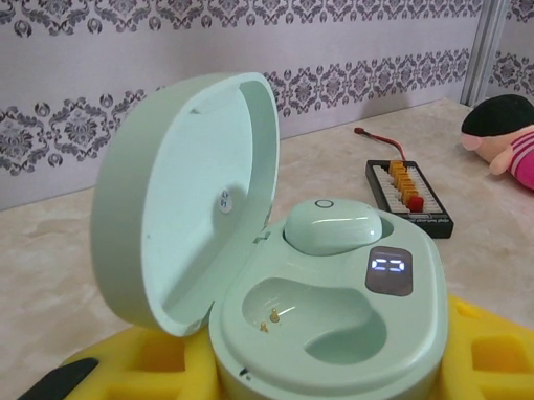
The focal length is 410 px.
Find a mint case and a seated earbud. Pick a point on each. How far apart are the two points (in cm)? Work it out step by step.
Mint case: at (324, 321), depth ≈ 6.9 cm
Seated earbud: at (332, 225), depth ≈ 8.5 cm
Gap across the image ≈ 1.4 cm
Depth gap = 8.5 - 6.9 = 1.6 cm
Total distance = sqrt(gap across the image^2 + depth gap^2) = sqrt(1.4^2 + 1.6^2) = 2.1 cm
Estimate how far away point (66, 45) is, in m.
0.397
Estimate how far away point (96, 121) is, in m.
0.443
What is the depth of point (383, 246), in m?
0.085
